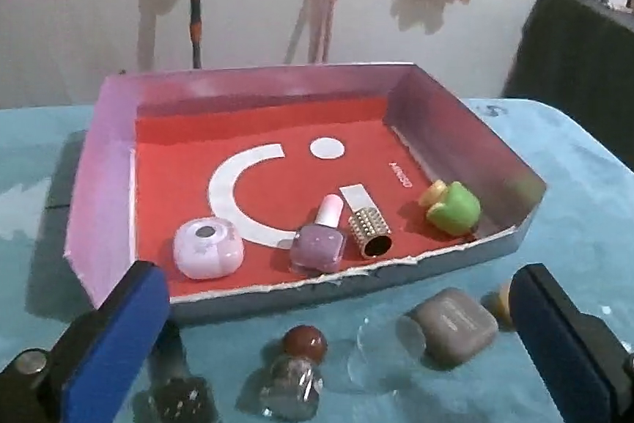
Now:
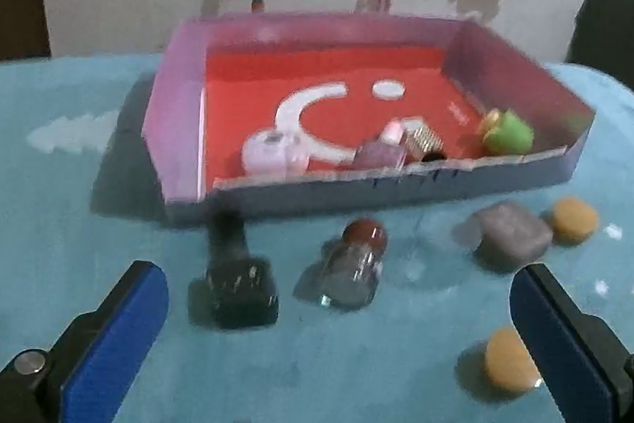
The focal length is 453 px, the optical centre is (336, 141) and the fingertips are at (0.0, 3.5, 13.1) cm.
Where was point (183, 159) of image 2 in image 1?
[114, 249]
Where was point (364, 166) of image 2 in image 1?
[302, 263]
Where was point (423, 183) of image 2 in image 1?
[364, 279]
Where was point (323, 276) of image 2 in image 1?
[265, 394]
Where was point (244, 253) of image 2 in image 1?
[183, 370]
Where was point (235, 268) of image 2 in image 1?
[176, 392]
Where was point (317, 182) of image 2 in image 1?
[253, 292]
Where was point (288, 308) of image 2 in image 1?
out of view
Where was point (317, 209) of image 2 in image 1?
[254, 311]
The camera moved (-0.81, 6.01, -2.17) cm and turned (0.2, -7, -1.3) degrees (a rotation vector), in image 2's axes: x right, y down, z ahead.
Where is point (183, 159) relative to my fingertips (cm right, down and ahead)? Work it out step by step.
Match in image 1: (114, 249)
Lens distortion: too large to triangulate
Estimated depth: about 31.8 cm
Right of the camera: about -11.1 cm
Down from the camera: about 1.3 cm
From the fingertips = (right, down, depth) - fingertips = (-11.1, 1.3, 31.8) - (0.0, 3.5, 13.1) = (-11.1, -2.2, 18.7) cm
Between the fingers? no
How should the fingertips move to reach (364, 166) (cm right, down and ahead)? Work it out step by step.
Match in image 1: (302, 263)
Lens distortion: small
Without the rotation = (302, 263) rotated by (-0.2, 7, 1.3) degrees = (355, 264)
Shift in y = 264 - 166 = 98 px
Pixels from centre = 264 - 141 = 123 px
Depth = (focal length * move down - pixels from centre * move ahead) / shift = (453 * 6.01 - 123 * (-2.17)) / 98 = (2722.53 - (-266.91)) / 98 = 2989.44 / 98 = 30.5 cm
Right of the camera = (x - centre x) * depth / focal length = (364 - 336) * 30.5 / 453 = 1.9 cm
Down from the camera = (y - centre y) * depth / focal length = (166 - 141) * 30.5 / 453 = 1.7 cm
From the fingertips = (right, down, depth) - fingertips = (1.9, 1.7, 30.5) - (0.0, 3.5, 13.1) = (1.9, -1.8, 17.4) cm
Between the fingers? no
